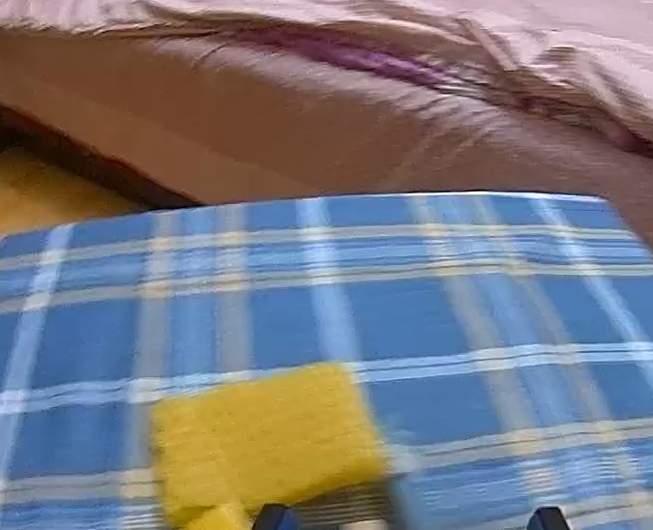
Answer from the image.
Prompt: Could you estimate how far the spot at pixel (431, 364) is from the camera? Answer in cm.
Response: 25.6

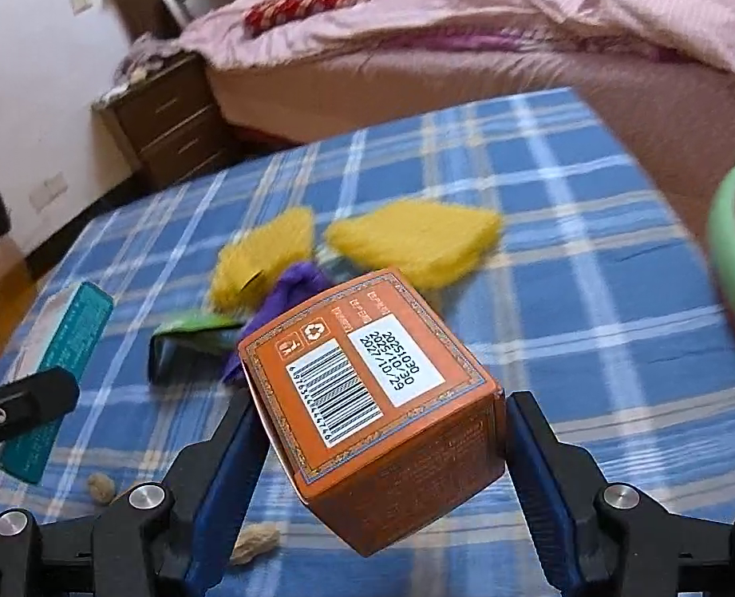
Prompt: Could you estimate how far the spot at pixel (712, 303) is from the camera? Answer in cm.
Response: 19.5

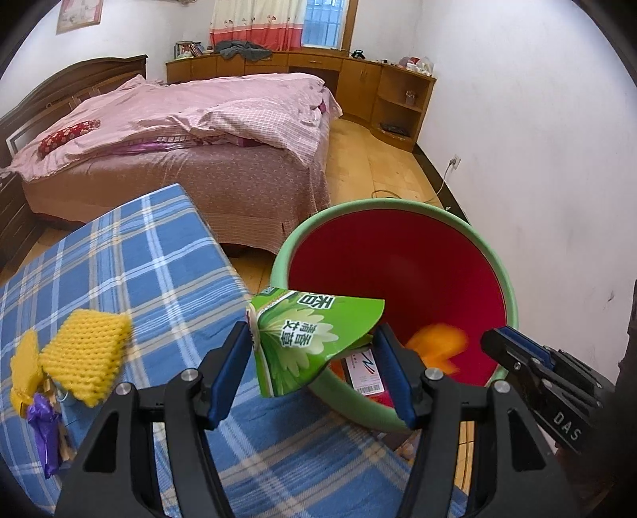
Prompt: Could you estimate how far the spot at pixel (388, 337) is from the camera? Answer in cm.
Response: 9.9

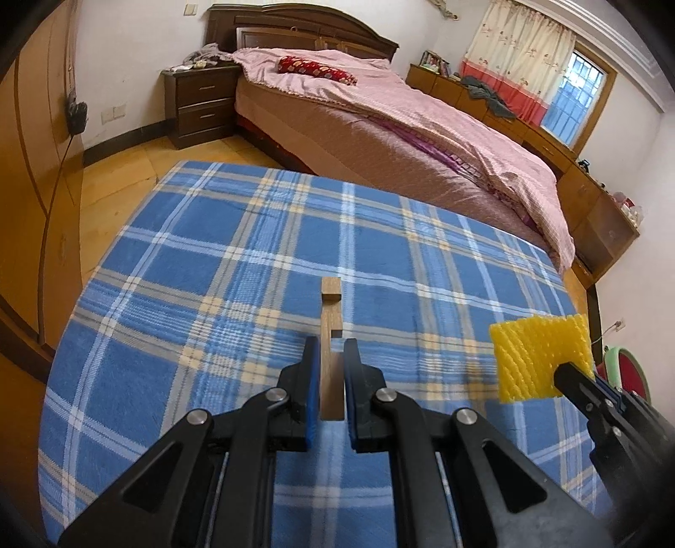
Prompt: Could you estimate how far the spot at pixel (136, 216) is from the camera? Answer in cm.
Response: 17.9

